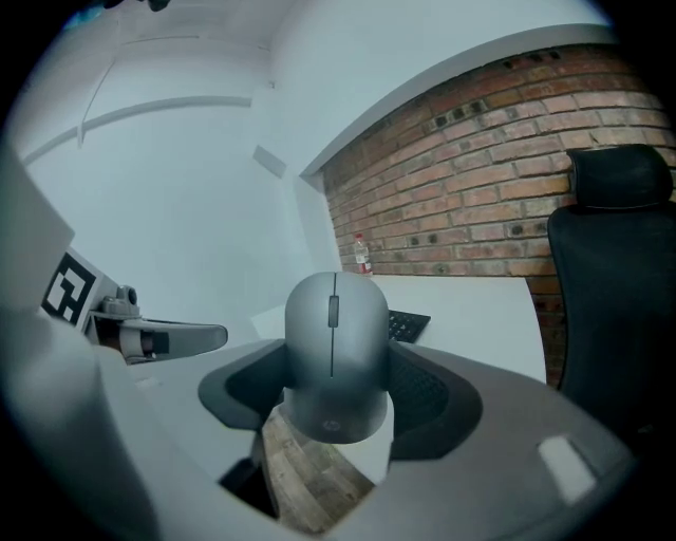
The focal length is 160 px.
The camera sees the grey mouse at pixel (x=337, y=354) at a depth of 7.4 centimeters.
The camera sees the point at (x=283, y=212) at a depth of 91.2 centimeters.
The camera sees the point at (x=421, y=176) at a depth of 51.2 centimeters.
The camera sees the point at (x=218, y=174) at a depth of 70.4 centimeters.
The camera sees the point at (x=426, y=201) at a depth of 53.1 centimeters.
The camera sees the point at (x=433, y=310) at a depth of 36.1 centimeters.
